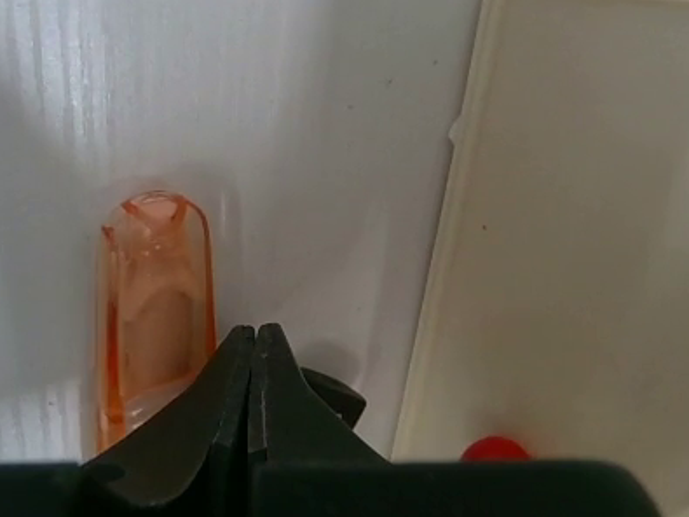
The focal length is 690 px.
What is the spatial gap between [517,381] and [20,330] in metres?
0.11

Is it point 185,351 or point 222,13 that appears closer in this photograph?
point 222,13

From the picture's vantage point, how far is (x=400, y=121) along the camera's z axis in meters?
0.16

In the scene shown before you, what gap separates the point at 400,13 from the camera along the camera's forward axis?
146 millimetres

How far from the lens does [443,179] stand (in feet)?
0.57

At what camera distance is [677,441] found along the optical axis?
13.5cm

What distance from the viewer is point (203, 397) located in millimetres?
99

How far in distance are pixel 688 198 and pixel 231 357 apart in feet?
0.28

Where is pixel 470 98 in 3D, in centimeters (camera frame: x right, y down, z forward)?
(2.9, -3.7, 16.3)

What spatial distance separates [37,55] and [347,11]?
6.1 cm

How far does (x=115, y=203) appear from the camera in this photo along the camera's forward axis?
0.12 m

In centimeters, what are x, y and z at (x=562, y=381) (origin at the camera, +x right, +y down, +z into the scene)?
(4.7, 2.7, 15.5)

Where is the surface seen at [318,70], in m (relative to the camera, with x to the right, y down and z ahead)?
(-0.005, -0.038, 0.139)

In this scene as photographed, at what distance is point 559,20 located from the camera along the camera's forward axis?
143mm

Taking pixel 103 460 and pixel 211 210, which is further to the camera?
pixel 211 210

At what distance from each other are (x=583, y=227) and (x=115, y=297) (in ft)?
0.31

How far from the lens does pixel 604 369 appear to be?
14.6 cm

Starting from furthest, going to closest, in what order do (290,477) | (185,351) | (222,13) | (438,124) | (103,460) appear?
(438,124) → (185,351) → (222,13) → (103,460) → (290,477)

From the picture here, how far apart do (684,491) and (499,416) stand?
0.04 metres

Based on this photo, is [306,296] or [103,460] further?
[306,296]

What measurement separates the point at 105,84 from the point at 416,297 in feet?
0.33

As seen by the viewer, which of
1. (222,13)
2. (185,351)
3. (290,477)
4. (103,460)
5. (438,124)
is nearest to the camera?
(290,477)

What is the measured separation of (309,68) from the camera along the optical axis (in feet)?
0.45
